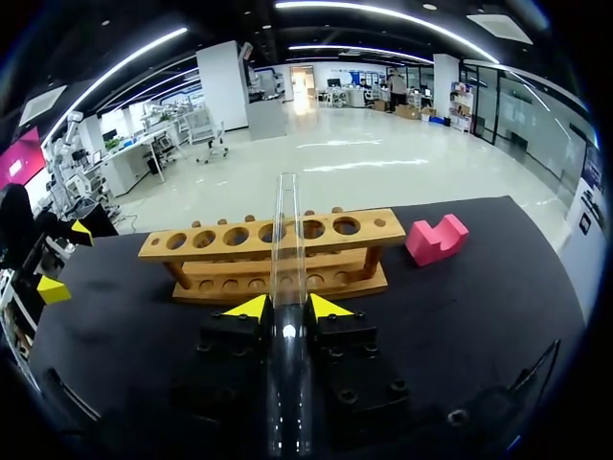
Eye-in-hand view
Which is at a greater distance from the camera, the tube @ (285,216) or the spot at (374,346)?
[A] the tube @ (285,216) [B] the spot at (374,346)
A

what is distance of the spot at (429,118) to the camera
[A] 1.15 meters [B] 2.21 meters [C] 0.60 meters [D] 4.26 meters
D

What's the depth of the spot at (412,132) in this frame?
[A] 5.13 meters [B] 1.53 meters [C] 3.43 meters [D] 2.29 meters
C

